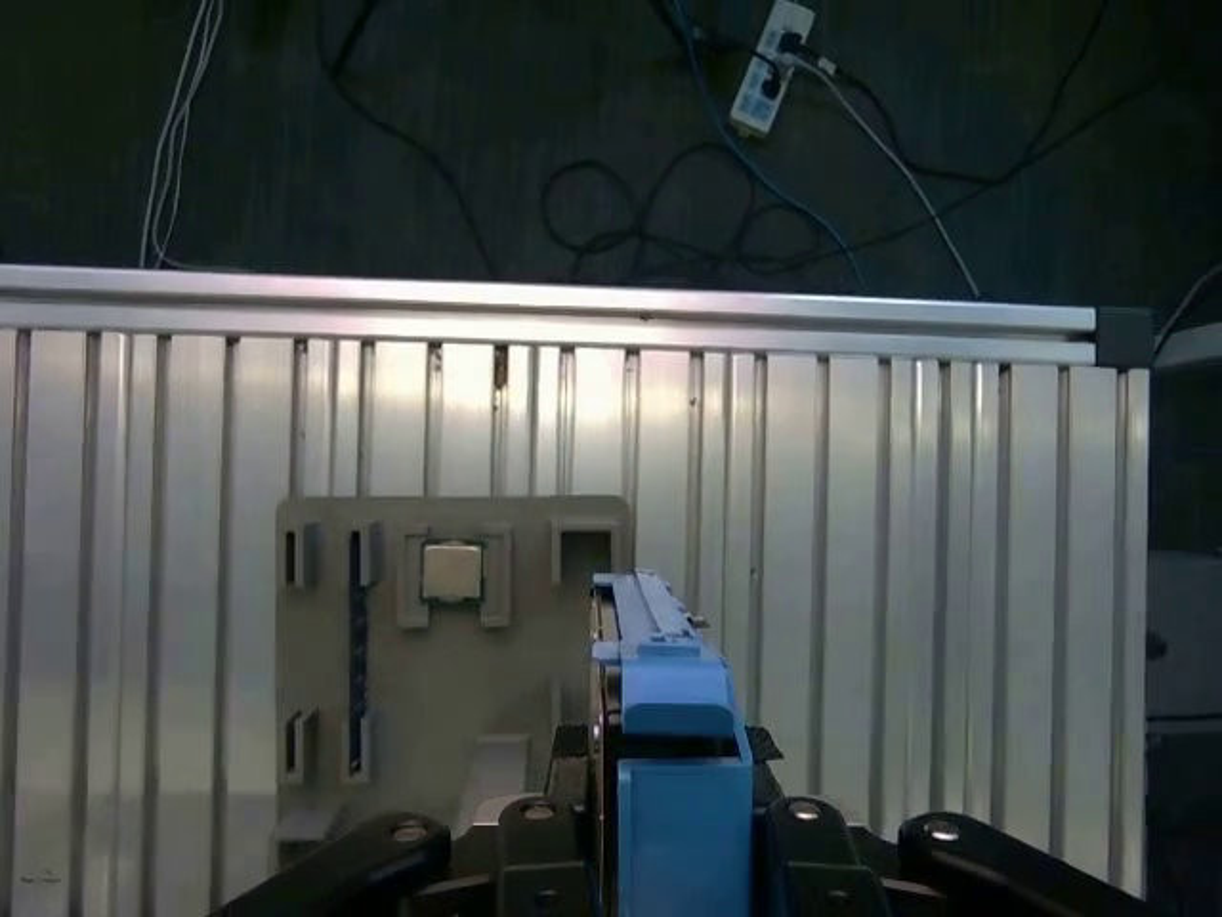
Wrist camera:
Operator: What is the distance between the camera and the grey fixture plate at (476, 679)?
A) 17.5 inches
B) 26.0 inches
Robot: A
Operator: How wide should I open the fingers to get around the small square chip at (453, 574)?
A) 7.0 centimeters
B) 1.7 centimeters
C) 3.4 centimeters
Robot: C
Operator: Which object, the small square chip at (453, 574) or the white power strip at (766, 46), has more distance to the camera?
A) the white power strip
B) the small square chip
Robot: A
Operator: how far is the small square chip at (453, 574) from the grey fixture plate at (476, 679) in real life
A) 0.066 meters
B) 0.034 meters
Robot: A
